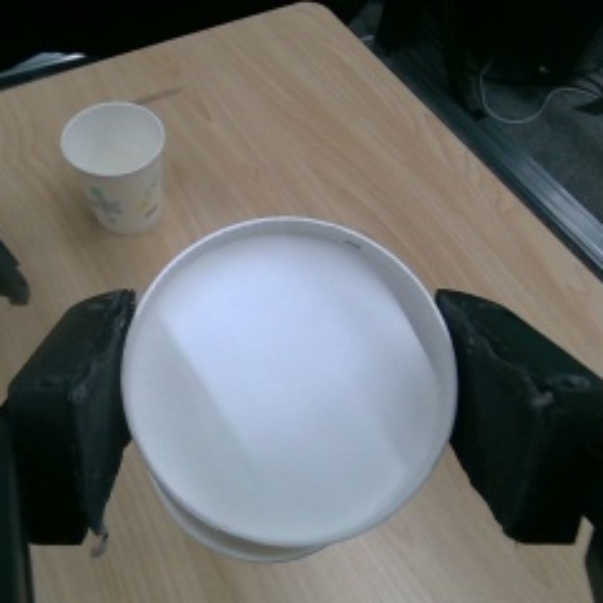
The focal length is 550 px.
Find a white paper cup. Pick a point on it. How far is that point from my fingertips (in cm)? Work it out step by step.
Where the fingertips would meet: at (279, 342), depth ≈ 11.2 cm
White paper cup: at (114, 131), depth ≈ 40.8 cm
Ahead = object depth − fingertip depth = 40.8 − 11.2 = 29.6 cm
Right of the fingertips ≈ -10.0 cm
Down from the fingertips ≈ -13.6 cm
Total distance = √(ahead² + right² + down²) = √(29.6² + (-10.0)² + (-13.6)²) = 34.1 cm
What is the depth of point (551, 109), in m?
1.52
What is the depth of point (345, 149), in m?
0.49
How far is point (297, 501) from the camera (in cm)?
8.2
